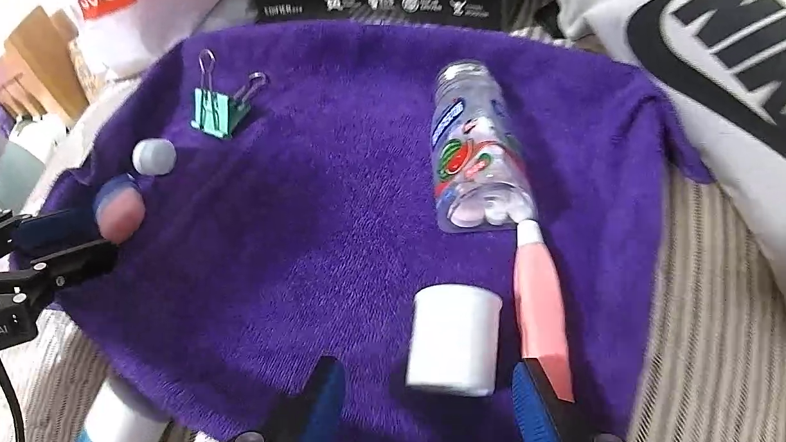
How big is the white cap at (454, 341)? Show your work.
Physical size ≈ 3.3 cm
Edge pixels: (449, 392), (460, 284)
Apparent size = √((460 − 449)² + (392 − 284)²) = 109 px
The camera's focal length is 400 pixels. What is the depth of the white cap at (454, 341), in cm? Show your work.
Depth = focal length × physical size ÷ apparent size = 400 × 3.3 ÷ 109 = 12.1 cm
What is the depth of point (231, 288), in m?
0.161
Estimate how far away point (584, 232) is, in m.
0.154
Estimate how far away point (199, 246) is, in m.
0.173
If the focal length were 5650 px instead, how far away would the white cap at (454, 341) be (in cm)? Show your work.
Depth = focal length × physical size ÷ apparent size = 5650 × 3.3 ÷ 109 = 171.1 cm
